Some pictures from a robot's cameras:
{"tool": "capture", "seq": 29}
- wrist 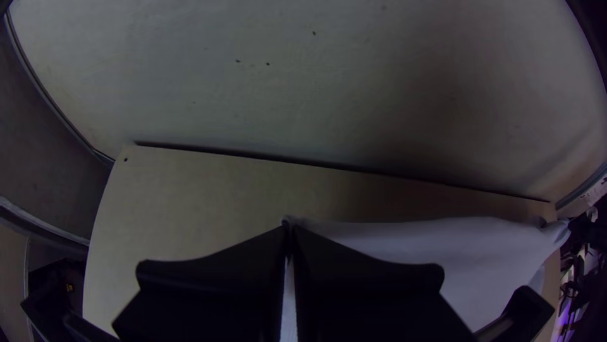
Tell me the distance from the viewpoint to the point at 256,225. 0.25 metres
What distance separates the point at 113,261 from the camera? 0.21 metres
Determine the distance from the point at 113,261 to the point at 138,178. 0.13 metres
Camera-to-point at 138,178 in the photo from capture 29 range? 0.26 metres
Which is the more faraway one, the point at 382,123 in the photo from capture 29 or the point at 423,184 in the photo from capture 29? the point at 423,184 in the photo from capture 29
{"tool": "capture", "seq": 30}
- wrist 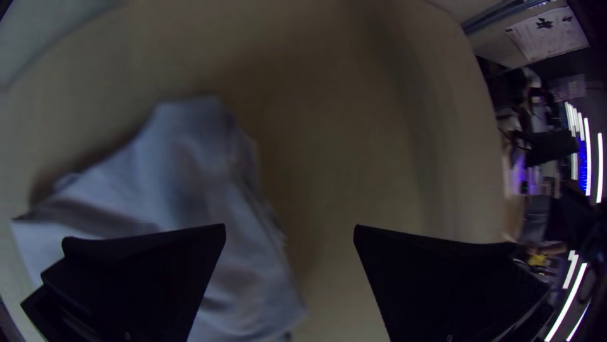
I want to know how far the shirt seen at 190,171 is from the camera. 0.19 metres
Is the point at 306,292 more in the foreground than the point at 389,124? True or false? true
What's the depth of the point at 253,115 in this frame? 0.21 metres
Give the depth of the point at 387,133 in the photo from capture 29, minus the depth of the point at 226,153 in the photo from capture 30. 0.04 metres
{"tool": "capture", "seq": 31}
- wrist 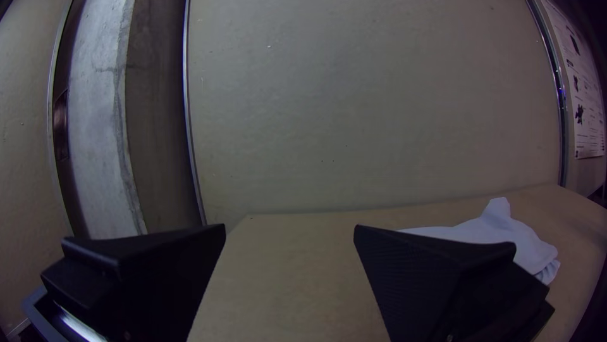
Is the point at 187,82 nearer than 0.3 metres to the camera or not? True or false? false
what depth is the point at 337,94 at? 0.52 metres
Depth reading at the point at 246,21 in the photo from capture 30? 0.22 metres
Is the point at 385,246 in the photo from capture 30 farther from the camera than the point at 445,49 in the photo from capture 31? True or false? false
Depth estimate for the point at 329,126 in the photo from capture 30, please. 0.24 metres
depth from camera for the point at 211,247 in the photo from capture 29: 0.23 metres
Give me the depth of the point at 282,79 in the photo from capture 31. 0.54 metres
